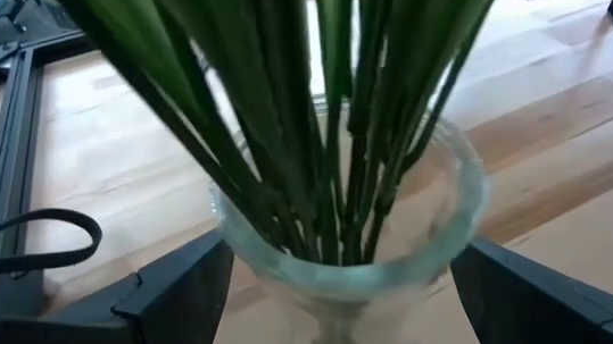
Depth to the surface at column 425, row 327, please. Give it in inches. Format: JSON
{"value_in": 7.2}

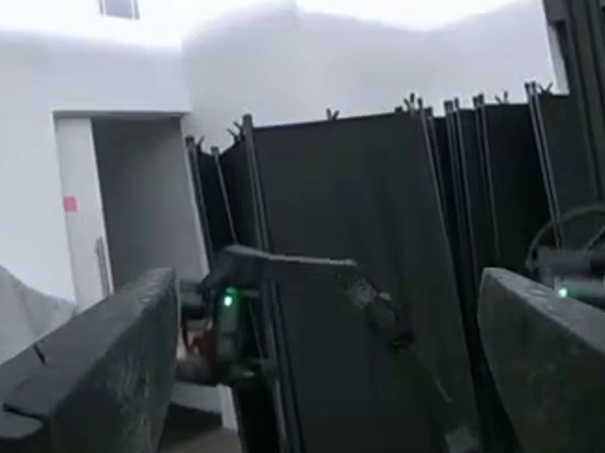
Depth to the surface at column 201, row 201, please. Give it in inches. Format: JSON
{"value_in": 115.2}

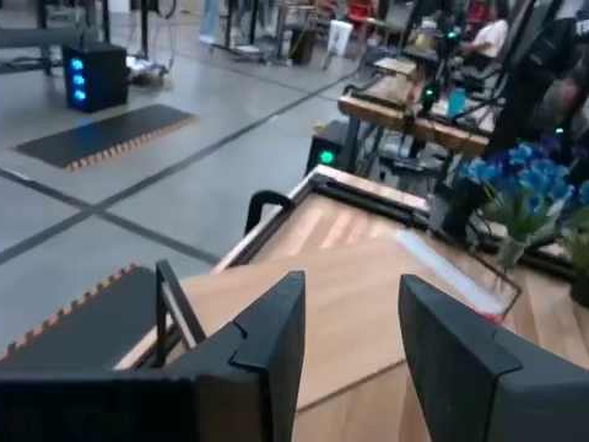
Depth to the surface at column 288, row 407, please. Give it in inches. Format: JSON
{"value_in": 3.2}

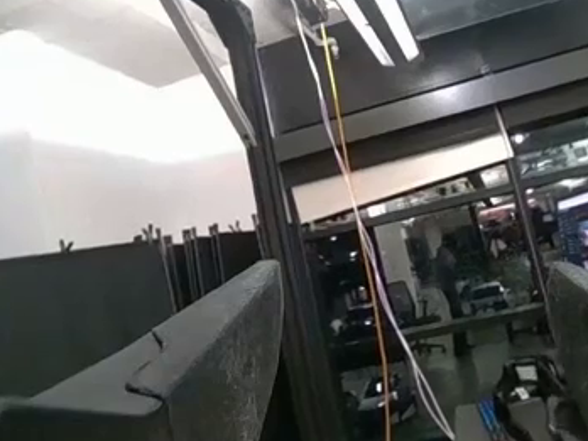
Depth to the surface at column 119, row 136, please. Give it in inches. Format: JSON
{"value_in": 132.3}

